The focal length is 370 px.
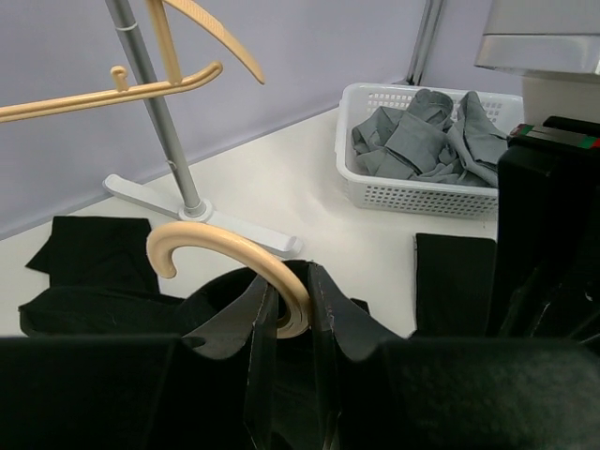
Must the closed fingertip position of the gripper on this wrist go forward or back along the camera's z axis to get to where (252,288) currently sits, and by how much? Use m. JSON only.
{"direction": "back", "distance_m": 0.034}

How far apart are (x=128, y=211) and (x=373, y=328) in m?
0.630

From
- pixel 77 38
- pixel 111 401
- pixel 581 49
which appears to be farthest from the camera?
pixel 77 38

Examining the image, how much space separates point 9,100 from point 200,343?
23.33 inches

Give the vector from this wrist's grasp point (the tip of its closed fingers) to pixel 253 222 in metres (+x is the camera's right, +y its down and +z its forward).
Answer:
(-0.078, -0.029, 0.464)

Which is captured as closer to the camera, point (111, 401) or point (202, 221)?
point (111, 401)

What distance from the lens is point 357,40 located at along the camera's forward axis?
0.759 m

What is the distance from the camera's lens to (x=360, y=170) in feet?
2.075

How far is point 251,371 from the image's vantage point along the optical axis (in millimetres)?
71

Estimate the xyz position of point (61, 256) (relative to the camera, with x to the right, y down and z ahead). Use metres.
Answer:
(-0.373, 0.044, 0.563)

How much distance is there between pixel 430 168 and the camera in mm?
579

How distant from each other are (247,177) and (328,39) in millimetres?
319

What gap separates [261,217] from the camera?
621mm

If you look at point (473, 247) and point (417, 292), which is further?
point (473, 247)

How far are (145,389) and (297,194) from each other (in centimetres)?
62.7

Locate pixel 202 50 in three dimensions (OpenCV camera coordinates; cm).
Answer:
(-16.1, -28.9, 58.8)

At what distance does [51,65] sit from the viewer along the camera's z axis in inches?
19.18

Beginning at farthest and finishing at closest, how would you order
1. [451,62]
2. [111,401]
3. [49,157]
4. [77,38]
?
[451,62] > [49,157] > [77,38] > [111,401]

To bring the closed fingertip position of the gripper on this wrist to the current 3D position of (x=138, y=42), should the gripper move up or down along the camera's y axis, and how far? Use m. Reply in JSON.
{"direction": "up", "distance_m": 0.205}

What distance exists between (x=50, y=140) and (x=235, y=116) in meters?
0.315

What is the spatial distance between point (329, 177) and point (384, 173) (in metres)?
0.128

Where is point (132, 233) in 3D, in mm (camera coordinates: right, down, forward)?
(-270, 9, 583)

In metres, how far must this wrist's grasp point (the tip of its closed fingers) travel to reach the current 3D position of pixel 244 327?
0.067

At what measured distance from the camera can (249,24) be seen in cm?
60.5

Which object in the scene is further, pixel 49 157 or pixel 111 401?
pixel 49 157

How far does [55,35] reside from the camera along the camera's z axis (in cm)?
46.8

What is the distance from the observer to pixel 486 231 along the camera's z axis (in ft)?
1.987
